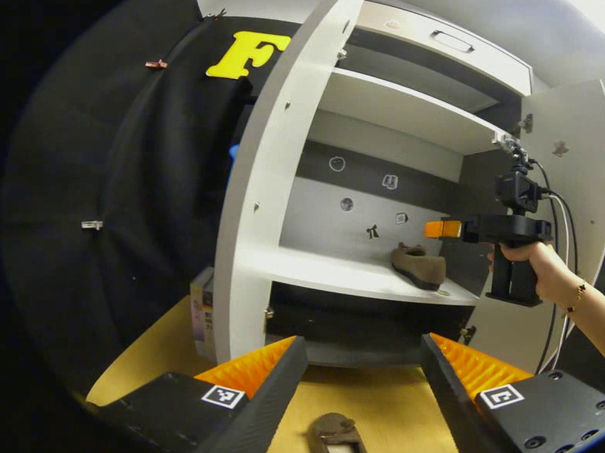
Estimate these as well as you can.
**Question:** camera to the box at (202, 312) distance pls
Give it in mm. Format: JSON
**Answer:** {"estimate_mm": 511}

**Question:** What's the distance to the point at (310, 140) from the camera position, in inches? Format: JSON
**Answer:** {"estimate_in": 26.6}

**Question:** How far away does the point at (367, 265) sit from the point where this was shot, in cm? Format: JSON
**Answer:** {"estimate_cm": 63.0}

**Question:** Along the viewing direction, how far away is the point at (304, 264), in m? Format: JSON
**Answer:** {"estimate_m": 0.540}

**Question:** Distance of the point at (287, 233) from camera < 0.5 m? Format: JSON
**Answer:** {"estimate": false}

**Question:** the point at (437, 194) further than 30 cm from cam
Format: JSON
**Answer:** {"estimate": true}

